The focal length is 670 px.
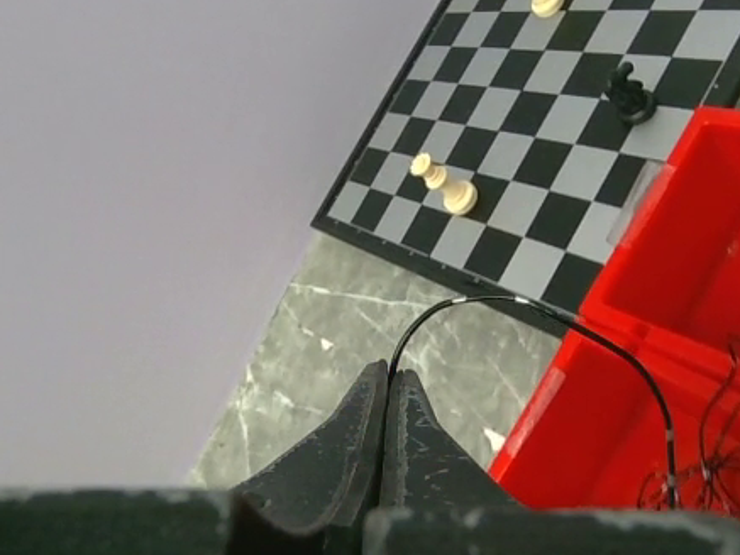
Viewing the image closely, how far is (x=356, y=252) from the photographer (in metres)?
0.578

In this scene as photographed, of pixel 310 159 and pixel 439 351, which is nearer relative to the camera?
pixel 439 351

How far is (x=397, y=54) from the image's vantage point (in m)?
0.639

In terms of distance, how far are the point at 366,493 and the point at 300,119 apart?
0.548 meters

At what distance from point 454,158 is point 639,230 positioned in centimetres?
22.2

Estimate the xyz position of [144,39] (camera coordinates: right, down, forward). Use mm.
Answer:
(-167, -177, 513)

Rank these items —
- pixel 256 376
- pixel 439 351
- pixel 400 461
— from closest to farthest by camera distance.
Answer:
pixel 400 461 < pixel 439 351 < pixel 256 376

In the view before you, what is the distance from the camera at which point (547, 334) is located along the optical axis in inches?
15.34

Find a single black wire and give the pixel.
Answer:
[612,346]

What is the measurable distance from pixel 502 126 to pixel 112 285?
327mm

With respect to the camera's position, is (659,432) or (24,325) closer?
(659,432)

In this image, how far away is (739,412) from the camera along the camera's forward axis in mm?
246

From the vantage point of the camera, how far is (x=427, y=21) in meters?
0.651

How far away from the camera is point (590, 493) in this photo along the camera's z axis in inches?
13.51

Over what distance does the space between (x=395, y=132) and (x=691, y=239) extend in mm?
305

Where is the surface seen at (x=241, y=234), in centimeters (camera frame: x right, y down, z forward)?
(-11.1, -3.7, 59.2)

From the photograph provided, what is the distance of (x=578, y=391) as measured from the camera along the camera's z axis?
309 mm

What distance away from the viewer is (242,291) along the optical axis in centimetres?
60.6
